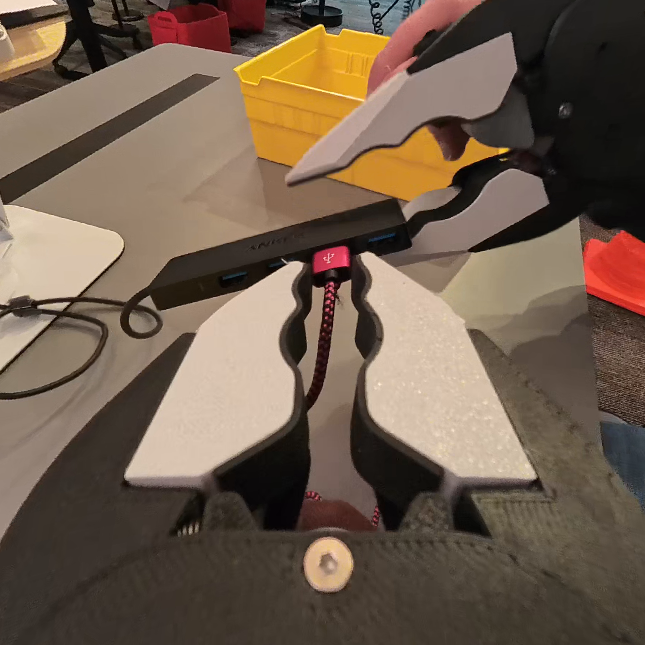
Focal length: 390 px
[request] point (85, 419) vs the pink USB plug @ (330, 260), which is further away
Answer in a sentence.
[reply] Given point (85, 419) and the pink USB plug @ (330, 260), the farther one from the lens is point (85, 419).
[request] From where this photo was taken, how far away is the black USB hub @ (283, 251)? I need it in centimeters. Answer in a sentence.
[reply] The distance between the lens and the black USB hub @ (283, 251) is 14.8 cm.
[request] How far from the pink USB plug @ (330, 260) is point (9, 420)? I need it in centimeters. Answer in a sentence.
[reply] Measured point to point, point (9, 420) and the pink USB plug @ (330, 260) are 25.7 cm apart.
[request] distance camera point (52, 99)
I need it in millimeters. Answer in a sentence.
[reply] Relative to the camera, point (52, 99) sits at a depth of 561 mm.
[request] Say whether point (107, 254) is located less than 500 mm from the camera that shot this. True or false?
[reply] True
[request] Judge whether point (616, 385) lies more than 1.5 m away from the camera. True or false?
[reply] False
